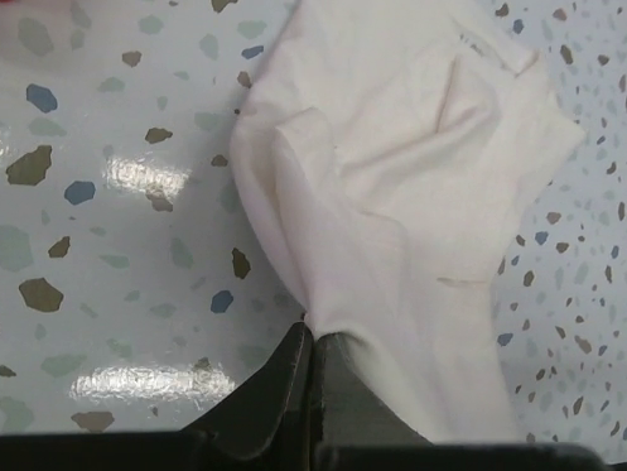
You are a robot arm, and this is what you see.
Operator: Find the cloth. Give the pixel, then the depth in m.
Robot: 396,160, 0.338 m
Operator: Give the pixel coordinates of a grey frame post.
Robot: I don't see the grey frame post anywhere in the frame.
